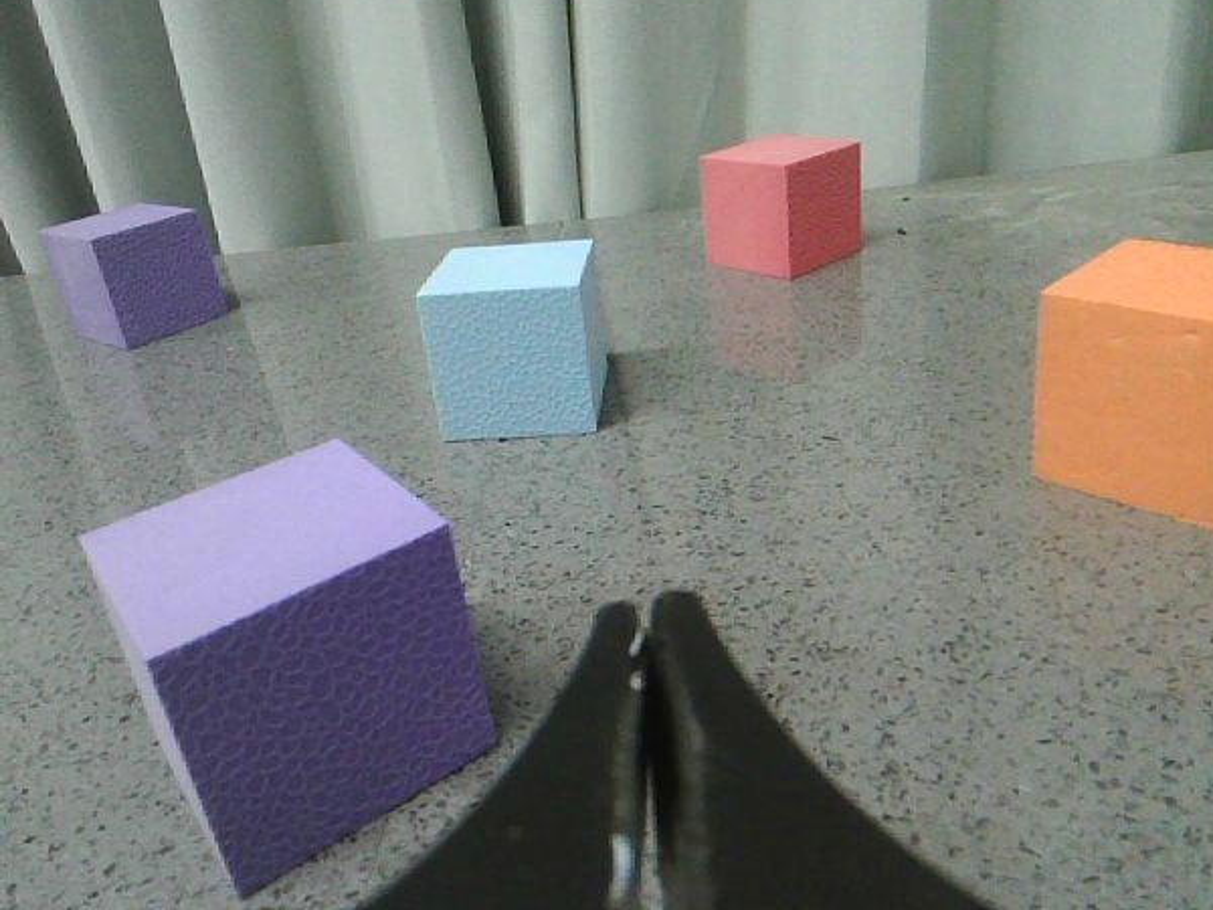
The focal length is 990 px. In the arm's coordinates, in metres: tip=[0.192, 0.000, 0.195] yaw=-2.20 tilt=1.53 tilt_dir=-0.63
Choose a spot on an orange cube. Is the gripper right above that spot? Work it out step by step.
Orange cube: pixel (1161, 379)
Where the gripper would land: below the picture
Error right in the picture ≈ 0.132 m
Error up in the picture ≈ 0.160 m
Picture right, in the arm's axes = (cos(yaw), sin(yaw)) = (cos(-2.20), sin(-2.20)) = (-0.589, -0.808)
Picture up, in the arm's axes = (-sin(yaw), cos(yaw)) = (0.808, -0.589)
Move = error right × picture right + error up × picture up = 0.132 × (-0.589, -0.808) + 0.160 × (0.808, -0.589) = (0.052, -0.201) m
Goal = tip + move = (0.192, 0.000) + (0.052, -0.201) = (0.244, -0.201) m
Length of the move = √(0.052² + (-0.201)²) = 0.208 m
Lined up (within 0.02 m)? 0.208 ≥ 0.02, so no
